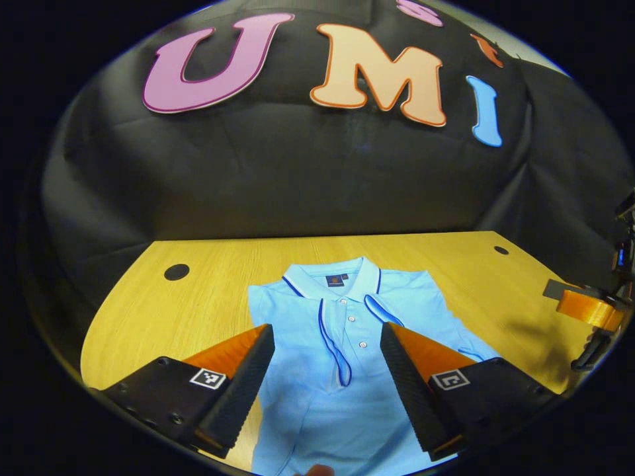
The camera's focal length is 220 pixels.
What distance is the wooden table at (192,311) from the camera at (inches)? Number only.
9.6
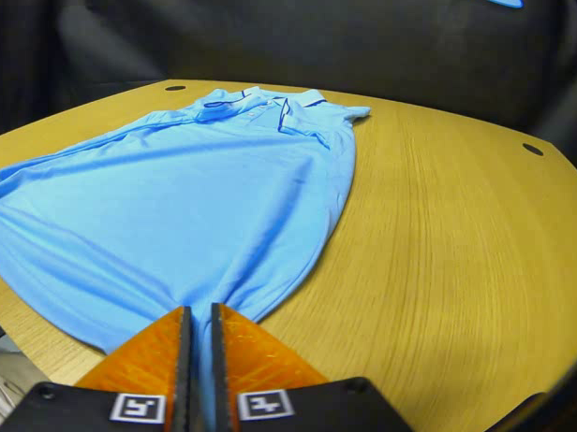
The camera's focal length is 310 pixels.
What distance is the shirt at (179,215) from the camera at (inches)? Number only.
9.3
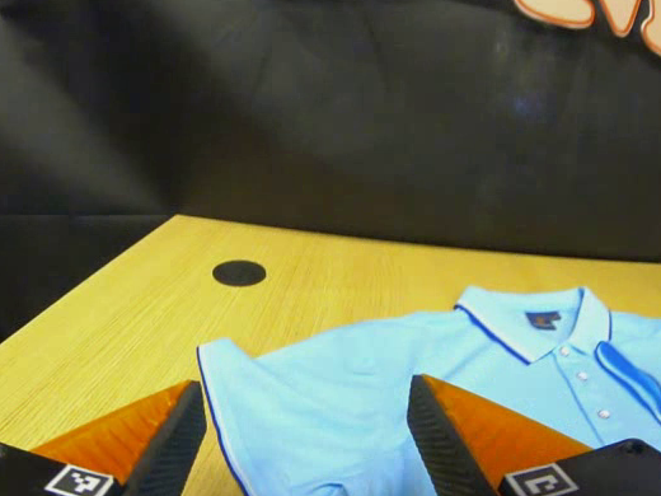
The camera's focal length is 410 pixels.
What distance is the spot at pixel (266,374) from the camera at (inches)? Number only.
9.9
